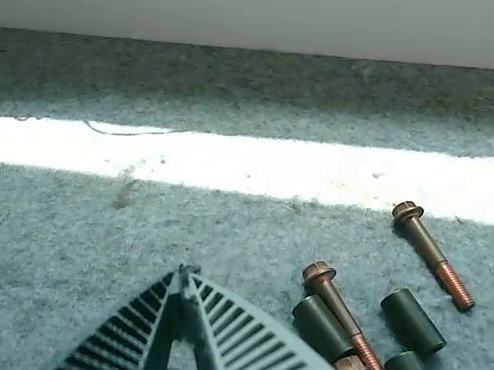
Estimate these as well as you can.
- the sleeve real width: 20 millimeters.
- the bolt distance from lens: 243 millimeters.
